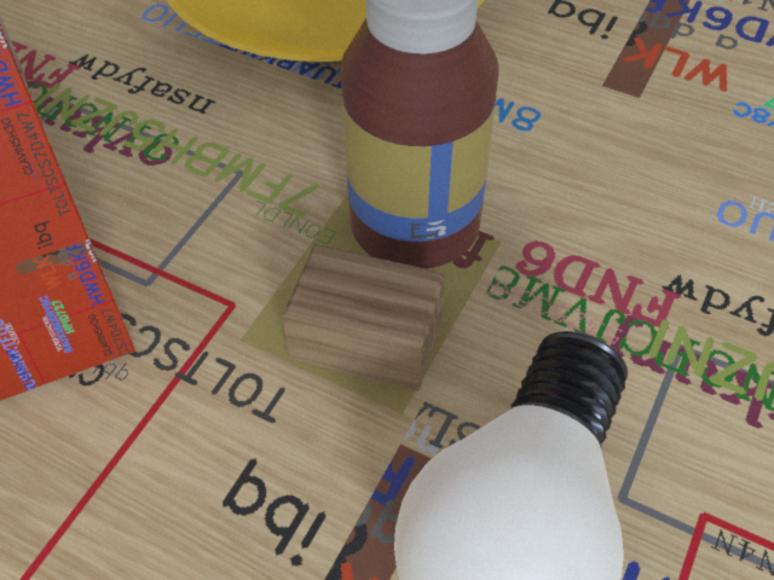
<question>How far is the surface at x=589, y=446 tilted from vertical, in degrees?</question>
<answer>43</answer>
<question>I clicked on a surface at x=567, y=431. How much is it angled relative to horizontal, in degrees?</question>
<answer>31</answer>
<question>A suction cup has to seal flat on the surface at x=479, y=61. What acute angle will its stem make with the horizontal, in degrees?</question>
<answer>28</answer>
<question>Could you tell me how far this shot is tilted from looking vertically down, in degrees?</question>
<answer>36</answer>
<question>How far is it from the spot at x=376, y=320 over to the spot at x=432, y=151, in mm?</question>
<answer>51</answer>
